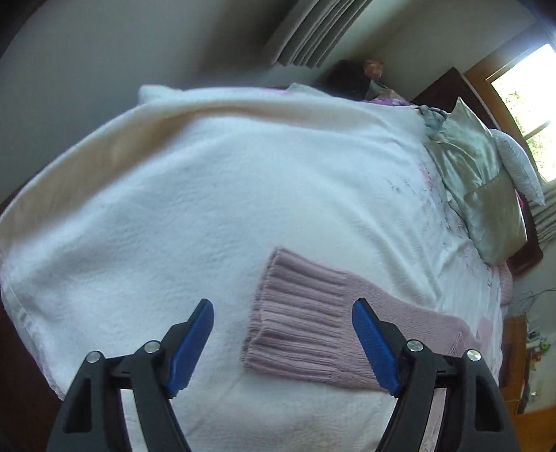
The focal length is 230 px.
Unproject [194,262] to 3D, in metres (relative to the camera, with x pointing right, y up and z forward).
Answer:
(-0.058, -0.024, 0.147)

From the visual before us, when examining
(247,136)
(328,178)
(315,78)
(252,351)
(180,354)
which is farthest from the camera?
(315,78)

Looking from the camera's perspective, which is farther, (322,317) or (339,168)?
(339,168)

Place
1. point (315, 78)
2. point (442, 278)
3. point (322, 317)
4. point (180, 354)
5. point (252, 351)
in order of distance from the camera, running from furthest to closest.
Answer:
point (315, 78) > point (442, 278) > point (322, 317) > point (252, 351) > point (180, 354)

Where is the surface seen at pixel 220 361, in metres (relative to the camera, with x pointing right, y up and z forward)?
(-0.040, -0.091, 0.129)

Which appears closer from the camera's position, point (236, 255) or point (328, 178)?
point (236, 255)

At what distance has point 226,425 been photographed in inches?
4.32

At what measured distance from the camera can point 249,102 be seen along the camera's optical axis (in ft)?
0.684

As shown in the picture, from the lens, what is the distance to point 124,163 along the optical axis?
0.485ft

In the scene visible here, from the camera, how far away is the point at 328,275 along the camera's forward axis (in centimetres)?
17.0

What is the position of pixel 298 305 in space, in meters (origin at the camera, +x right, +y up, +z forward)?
(0.014, -0.057, 0.152)

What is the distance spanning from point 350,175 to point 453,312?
0.410 meters

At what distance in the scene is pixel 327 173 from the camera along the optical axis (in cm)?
23.8

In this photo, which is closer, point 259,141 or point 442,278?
point 259,141

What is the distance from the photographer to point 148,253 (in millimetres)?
137

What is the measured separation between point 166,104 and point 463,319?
69.6 cm

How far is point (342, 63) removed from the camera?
123.1 cm

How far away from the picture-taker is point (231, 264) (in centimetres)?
15.4

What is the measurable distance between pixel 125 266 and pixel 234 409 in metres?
0.127

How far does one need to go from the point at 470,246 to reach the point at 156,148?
35.45 inches

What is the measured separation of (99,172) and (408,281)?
0.369m

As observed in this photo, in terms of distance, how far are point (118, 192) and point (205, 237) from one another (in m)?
0.082

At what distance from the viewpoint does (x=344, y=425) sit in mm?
136
